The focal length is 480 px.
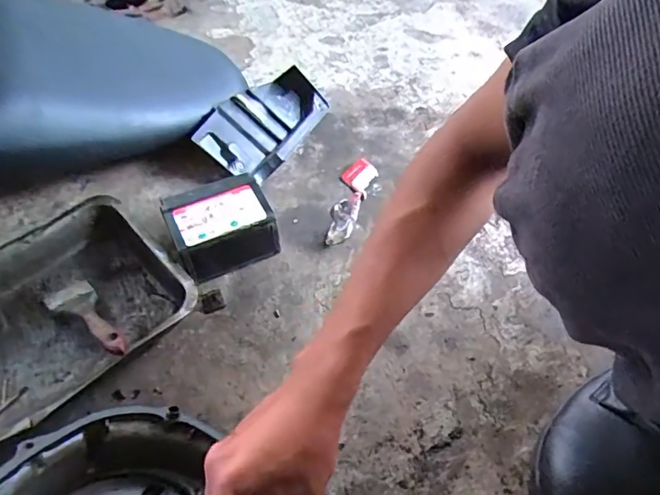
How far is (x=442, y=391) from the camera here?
1.580ft

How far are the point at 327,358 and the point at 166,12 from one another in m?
0.877

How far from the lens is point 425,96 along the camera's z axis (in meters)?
0.781

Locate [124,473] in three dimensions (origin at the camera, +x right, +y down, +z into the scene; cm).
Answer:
(-16.7, 18.6, 41.0)

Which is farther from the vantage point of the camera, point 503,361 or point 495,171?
point 503,361

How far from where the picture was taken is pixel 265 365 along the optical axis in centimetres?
50.2

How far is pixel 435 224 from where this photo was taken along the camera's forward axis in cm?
36.1

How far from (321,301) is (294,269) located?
54mm

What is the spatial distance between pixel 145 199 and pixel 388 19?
23.05 inches

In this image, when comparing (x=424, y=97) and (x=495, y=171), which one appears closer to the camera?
(x=495, y=171)

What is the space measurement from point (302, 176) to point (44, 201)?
0.331m

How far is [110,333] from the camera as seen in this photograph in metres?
0.455

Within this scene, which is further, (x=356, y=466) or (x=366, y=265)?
(x=356, y=466)

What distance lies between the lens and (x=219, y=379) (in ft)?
1.629

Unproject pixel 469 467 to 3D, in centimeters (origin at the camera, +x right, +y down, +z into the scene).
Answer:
(12.9, 20.3, 44.0)

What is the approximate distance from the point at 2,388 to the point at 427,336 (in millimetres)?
426

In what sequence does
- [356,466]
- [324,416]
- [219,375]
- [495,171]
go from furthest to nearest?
[219,375] > [356,466] > [495,171] > [324,416]

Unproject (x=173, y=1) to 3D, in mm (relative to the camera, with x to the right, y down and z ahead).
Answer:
(-304, -483, 973)

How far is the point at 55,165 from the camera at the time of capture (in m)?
0.676

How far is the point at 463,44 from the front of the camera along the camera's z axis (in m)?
0.870

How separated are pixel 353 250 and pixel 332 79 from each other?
0.363 meters

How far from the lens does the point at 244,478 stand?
0.289m

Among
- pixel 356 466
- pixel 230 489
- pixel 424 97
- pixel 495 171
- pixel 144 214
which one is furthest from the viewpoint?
pixel 424 97
